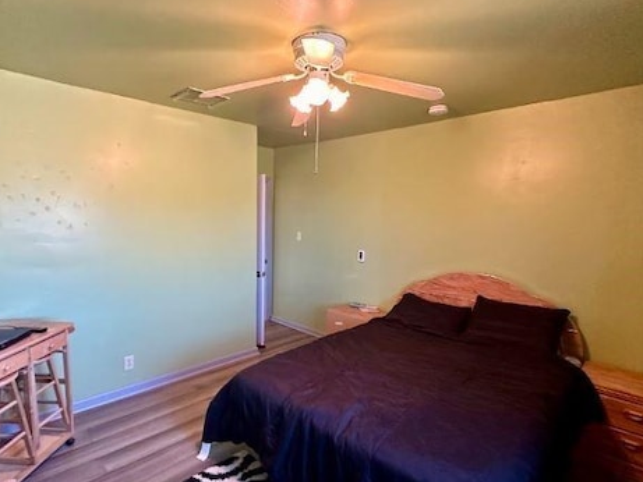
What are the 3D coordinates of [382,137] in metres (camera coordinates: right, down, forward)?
(0.60, -1.05, 3.94)

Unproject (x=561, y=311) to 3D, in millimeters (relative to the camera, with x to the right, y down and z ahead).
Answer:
(1707, 517, 2812)

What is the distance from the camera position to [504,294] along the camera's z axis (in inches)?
125

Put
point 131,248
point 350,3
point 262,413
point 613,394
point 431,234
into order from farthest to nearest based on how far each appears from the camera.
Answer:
1. point 431,234
2. point 131,248
3. point 613,394
4. point 262,413
5. point 350,3

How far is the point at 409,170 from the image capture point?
377cm

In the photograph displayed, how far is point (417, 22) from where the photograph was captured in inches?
69.9

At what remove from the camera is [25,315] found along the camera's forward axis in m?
2.38

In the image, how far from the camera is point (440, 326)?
307cm

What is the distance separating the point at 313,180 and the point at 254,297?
1629mm

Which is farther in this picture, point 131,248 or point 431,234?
point 431,234

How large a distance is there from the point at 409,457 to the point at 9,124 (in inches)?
117

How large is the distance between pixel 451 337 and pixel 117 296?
8.76 feet

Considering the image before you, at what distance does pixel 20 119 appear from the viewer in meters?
2.32

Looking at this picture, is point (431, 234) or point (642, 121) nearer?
point (642, 121)

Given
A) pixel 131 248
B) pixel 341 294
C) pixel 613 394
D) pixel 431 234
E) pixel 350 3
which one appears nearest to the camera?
pixel 350 3

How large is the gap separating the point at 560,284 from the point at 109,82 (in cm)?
359

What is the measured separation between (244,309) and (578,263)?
291cm

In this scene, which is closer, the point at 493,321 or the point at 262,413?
the point at 262,413

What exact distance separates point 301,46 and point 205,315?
2.56m

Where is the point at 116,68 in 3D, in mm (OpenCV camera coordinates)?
(-1278, -1061, 2251)

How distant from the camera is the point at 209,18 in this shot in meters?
1.70

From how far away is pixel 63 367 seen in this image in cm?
227

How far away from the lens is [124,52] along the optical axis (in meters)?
2.02
